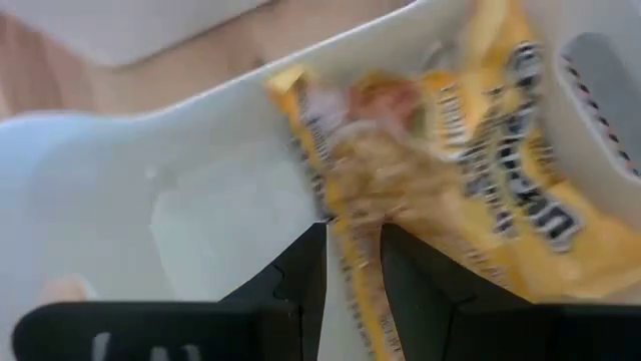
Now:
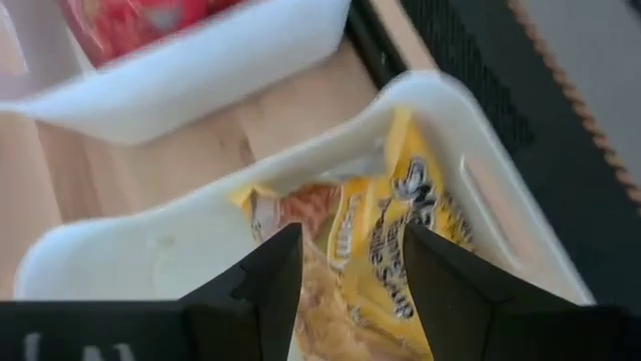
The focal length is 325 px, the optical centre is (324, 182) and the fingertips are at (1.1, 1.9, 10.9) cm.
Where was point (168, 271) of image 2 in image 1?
[173, 210]
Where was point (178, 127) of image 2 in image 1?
[171, 45]
